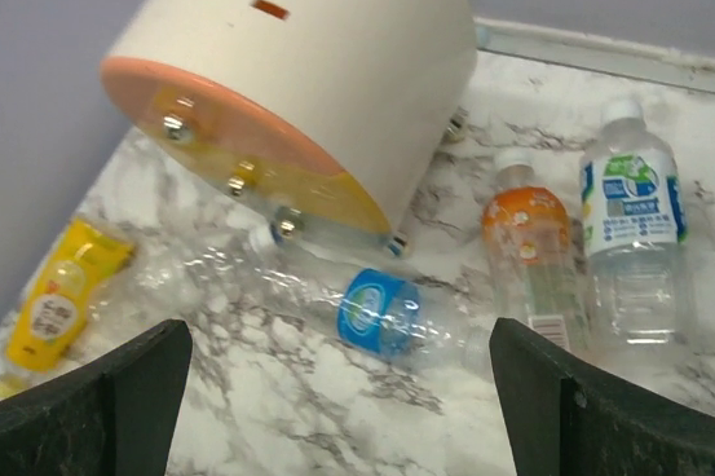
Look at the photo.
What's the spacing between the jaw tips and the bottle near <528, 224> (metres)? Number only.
0.283
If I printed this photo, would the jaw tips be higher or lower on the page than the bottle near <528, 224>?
lower
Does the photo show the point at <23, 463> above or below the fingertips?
below
